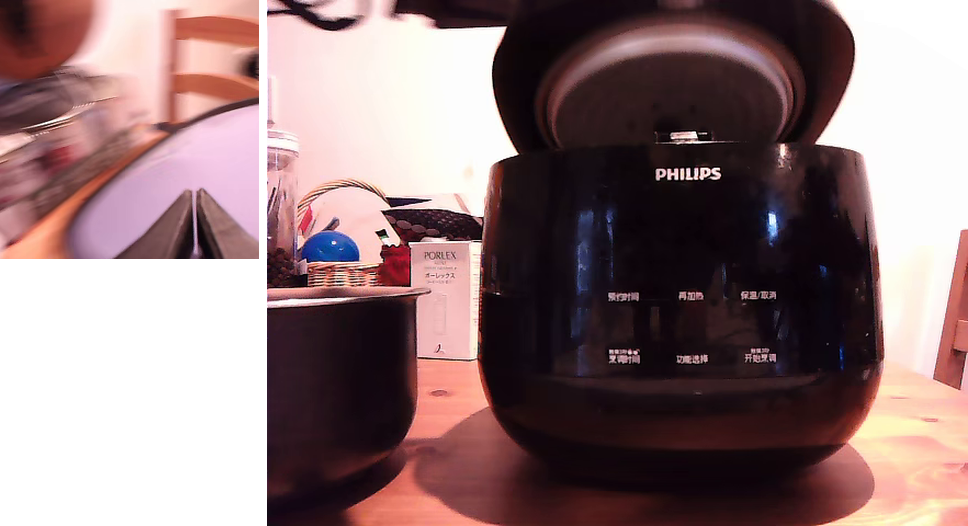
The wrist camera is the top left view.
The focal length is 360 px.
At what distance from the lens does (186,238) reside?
10.4 cm

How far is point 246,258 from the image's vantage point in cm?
8.2

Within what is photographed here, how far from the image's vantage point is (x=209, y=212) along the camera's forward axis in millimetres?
108

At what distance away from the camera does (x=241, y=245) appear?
8.8 cm
